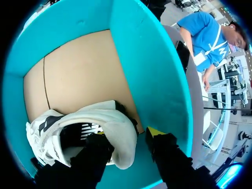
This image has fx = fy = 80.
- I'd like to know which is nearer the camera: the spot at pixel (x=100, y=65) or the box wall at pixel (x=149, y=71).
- The box wall at pixel (x=149, y=71).
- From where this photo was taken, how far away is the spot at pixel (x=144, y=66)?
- ~94 mm.
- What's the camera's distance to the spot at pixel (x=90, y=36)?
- ~150 mm.
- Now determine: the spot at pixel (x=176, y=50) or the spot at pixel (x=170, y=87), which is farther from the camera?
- The spot at pixel (x=176, y=50).
